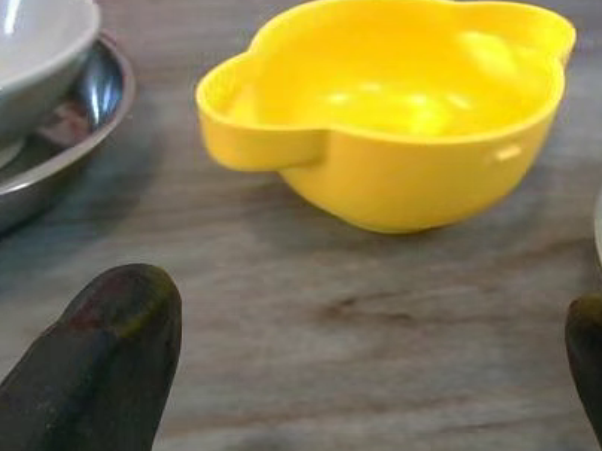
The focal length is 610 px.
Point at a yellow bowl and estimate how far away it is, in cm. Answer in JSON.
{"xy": [401, 109], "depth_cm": 25.0}
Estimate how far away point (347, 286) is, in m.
0.206
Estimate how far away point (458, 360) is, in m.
0.186
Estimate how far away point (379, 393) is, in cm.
17.7
